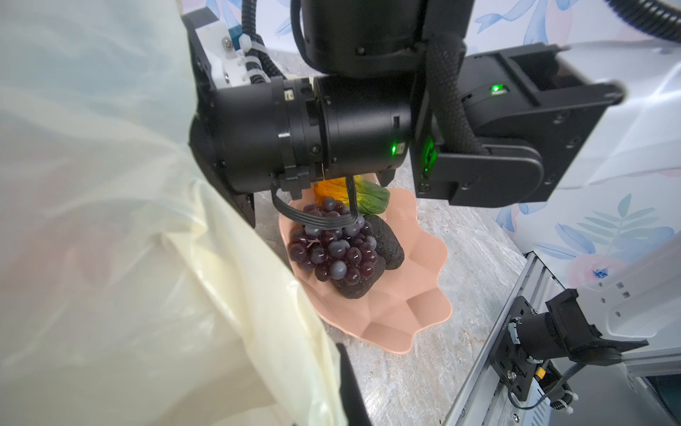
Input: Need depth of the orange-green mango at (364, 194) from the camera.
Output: 0.339 m
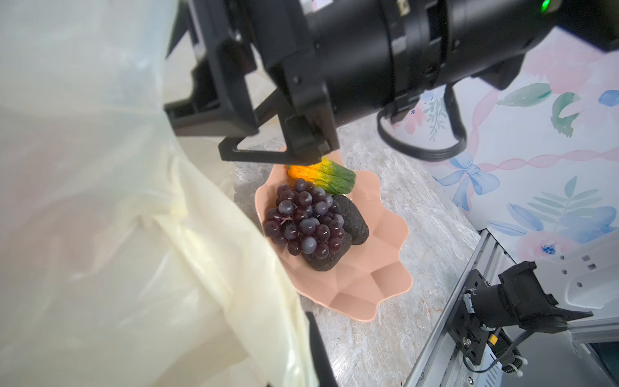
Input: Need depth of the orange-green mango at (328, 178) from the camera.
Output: 0.333 m
